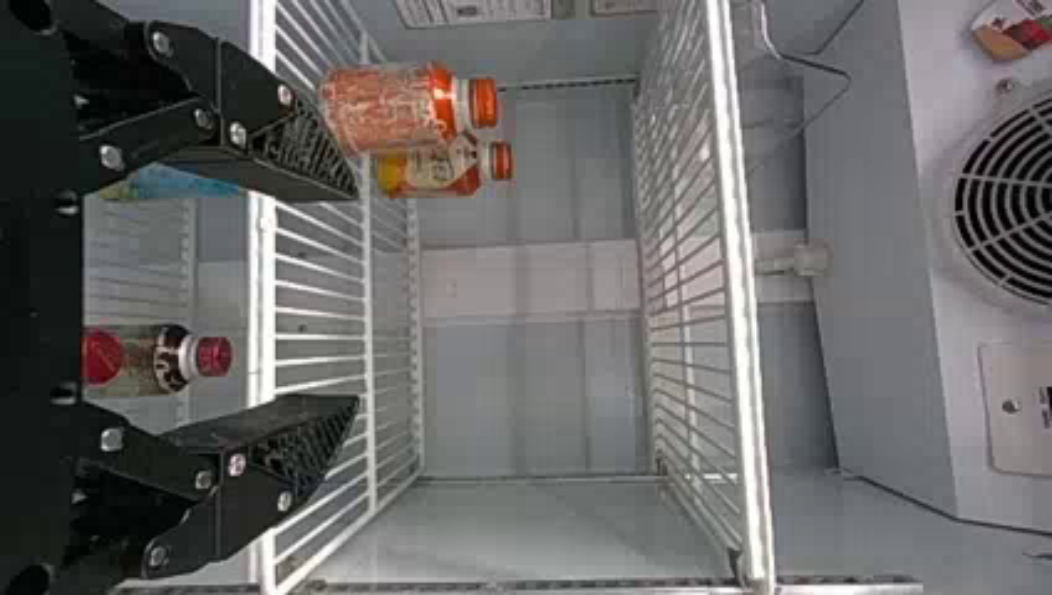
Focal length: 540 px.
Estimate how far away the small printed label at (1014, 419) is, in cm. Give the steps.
Physical span ≈ 9.6 cm
Opposite edges: (1014, 345), (1014, 472)
Span in the image = 472 - 345 = 127 px
Distance = focal length × physical span / span in the image = 540 × 9.6 / 127 = 40.8 cm
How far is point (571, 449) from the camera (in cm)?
65.0
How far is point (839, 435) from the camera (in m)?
0.584
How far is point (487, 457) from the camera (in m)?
0.653
